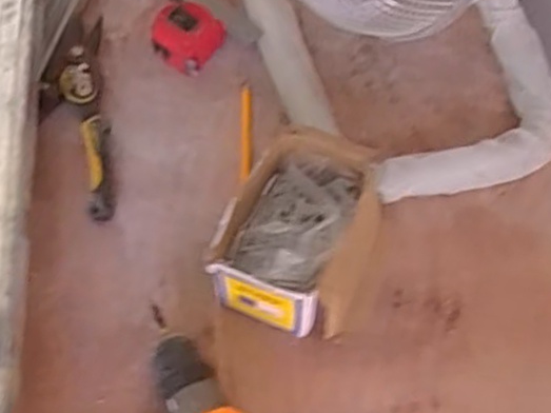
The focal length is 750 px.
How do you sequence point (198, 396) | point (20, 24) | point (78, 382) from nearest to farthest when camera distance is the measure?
1. point (198, 396)
2. point (78, 382)
3. point (20, 24)

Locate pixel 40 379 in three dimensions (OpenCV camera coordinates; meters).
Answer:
(-0.193, 0.142, 0.624)

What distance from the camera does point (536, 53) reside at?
2.387 feet

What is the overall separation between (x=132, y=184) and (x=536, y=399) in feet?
1.321

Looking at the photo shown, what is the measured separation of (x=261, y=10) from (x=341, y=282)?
334mm

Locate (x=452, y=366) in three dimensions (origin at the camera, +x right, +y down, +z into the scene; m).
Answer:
(0.145, 0.131, 0.608)

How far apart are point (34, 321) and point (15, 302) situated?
70mm

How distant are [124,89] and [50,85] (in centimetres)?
7.2

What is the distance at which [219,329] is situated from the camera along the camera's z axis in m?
0.634

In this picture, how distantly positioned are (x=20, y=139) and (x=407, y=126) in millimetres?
357

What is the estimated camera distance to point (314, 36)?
0.772 meters

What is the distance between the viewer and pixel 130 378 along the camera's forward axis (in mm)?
610

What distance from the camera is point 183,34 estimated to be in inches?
28.98

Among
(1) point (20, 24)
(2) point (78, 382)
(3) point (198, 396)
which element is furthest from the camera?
(1) point (20, 24)

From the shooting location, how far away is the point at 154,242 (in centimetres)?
67.7

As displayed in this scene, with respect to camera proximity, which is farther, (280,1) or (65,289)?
(280,1)

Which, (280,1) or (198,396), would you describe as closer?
(198,396)

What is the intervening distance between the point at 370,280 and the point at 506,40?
0.287m

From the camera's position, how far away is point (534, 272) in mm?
648

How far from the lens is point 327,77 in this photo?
2.468ft

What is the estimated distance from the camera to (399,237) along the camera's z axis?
66.0 cm

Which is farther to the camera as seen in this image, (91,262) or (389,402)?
(91,262)

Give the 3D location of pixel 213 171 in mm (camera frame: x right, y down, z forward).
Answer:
(-58, -33, 709)
